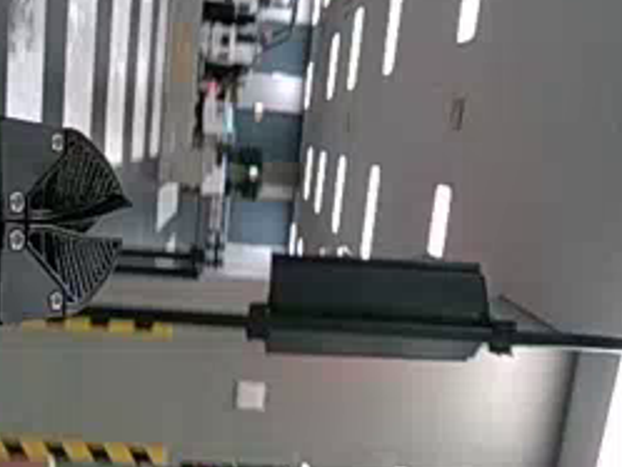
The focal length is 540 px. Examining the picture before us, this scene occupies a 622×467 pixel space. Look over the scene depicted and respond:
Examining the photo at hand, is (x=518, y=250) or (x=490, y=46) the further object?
(x=490, y=46)

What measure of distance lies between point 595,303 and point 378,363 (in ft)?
3.301

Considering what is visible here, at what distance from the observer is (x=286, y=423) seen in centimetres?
234.8

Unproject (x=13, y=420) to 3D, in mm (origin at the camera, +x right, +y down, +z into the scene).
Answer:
(-1246, 786, 2230)

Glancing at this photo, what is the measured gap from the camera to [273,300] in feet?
5.388

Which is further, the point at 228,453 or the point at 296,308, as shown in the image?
the point at 228,453

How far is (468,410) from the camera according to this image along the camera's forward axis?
95.57 inches

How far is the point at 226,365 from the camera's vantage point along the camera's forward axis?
228.0 cm

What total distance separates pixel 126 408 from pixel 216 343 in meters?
0.473

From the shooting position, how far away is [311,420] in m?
2.358

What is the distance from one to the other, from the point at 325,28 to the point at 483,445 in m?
8.410

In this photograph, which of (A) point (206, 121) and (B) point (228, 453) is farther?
(A) point (206, 121)

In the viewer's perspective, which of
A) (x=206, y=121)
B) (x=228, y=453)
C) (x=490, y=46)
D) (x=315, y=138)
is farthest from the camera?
(x=315, y=138)

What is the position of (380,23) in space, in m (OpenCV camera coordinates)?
(0.864, -2.620, 6.689)

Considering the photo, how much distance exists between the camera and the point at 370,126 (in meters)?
6.821

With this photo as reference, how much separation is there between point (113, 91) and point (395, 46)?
3371 mm

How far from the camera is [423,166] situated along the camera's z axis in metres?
4.799

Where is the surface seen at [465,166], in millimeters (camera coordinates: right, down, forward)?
(1113, -490, 3930)

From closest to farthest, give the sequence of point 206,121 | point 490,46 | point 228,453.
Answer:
1. point 228,453
2. point 490,46
3. point 206,121

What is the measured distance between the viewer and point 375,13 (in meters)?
6.910

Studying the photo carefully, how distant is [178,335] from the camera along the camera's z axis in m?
2.234

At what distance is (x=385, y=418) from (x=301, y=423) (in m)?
0.372

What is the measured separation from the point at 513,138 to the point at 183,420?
7.983ft
